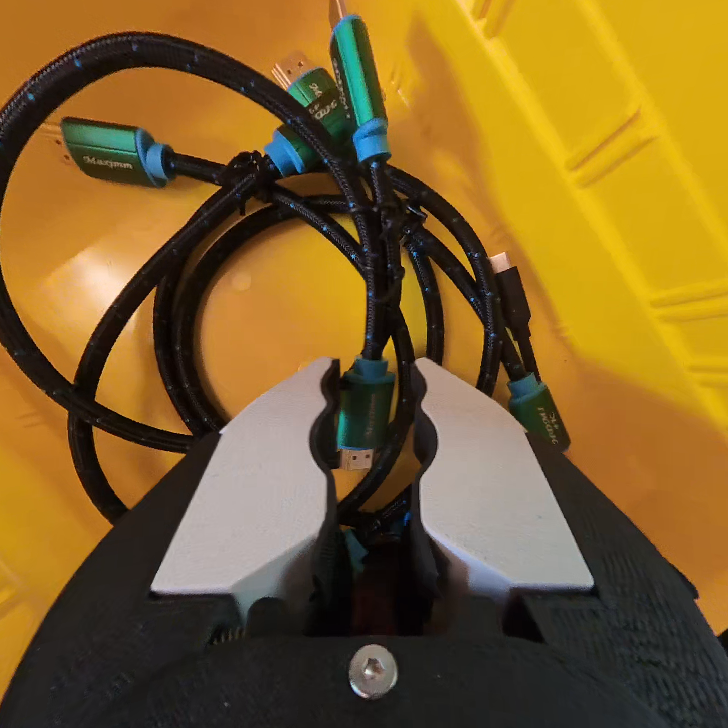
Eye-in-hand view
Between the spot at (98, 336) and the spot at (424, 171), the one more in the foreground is the spot at (98, 336).
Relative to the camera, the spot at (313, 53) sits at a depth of 16 centimetres.
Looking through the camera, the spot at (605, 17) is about 9 centimetres away.
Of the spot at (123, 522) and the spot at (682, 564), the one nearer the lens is the spot at (123, 522).
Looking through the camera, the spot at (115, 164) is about 14 centimetres away.
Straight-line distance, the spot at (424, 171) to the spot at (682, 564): 18 centimetres.
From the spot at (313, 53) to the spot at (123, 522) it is 17 centimetres.
